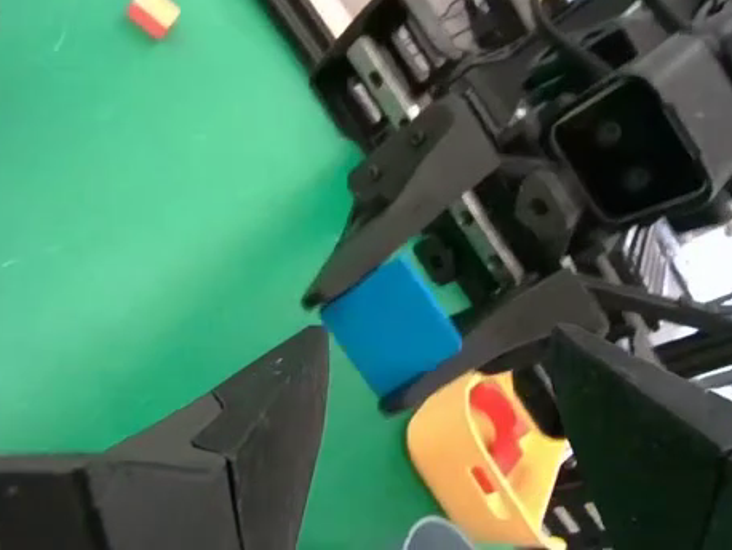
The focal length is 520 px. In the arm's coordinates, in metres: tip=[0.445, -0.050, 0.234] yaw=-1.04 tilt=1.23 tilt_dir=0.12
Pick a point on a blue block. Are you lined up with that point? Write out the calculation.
Blue block: pixel (389, 326)
Where the gripper would land if lowered straight down: (36, 533)
Gap right in the image ~ 0.014 m
Gap up in the image ~ 0.026 m
Image right, in the arm's axes = (cos(yaw), sin(yaw)) = (cos(-1.04), sin(-1.04)) = (0.506, -0.862)
Image up, in the arm's axes = (-sin(yaw), cos(yaw)) = (0.862, 0.506)
Move = gap right * image right + gap up * image up = 0.014 * (0.506, -0.862) + 0.026 * (0.862, 0.506) = (0.029, 0.001) m
Target = tip + move = (0.445, -0.050) + (0.029, 0.001) = (0.474, -0.049) m
Length of the move = sqrt(0.029**2 + 0.001**2) = 0.029 m
Lined up (within 0.02 m)? 0.029 >= 0.02, so no
